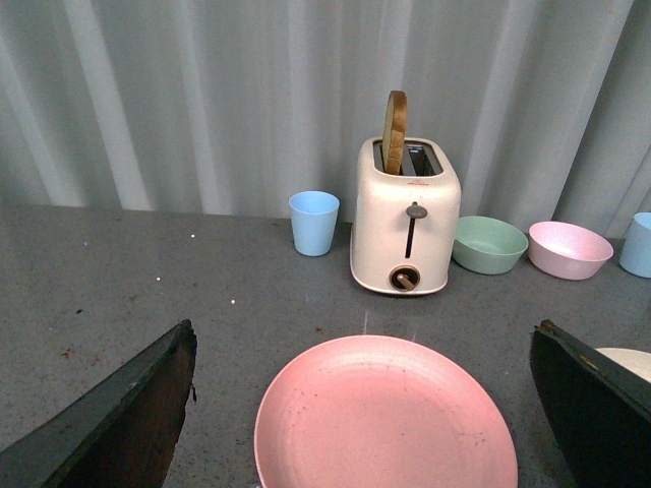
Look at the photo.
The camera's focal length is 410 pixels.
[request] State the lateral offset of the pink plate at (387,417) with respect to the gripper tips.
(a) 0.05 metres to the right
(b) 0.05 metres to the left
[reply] a
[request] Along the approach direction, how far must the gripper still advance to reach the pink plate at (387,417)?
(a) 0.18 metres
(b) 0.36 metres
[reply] a
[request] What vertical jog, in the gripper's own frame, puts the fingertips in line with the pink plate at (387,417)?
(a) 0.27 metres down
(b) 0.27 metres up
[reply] a
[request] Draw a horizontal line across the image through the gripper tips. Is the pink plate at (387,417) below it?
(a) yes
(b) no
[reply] a
